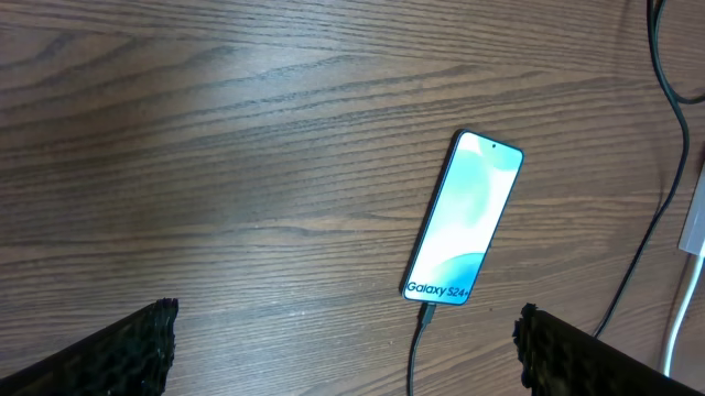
The separation between the fingertips and the phone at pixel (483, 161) measures 249mm.
